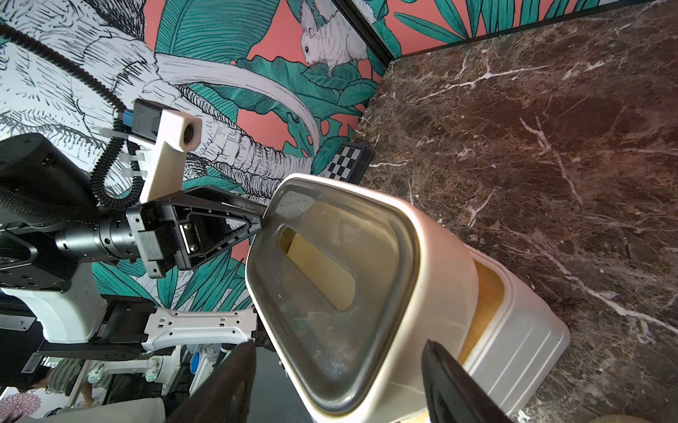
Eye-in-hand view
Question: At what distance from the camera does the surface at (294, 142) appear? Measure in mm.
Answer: ~744 mm.

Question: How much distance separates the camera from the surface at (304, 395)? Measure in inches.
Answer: ~5.5 in.

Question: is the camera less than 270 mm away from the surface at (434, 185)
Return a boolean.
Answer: False

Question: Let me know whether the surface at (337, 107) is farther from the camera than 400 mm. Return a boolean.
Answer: True

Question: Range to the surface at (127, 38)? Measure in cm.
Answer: ~50.4 cm.

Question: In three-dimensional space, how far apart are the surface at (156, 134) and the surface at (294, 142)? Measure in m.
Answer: ~0.551 m.

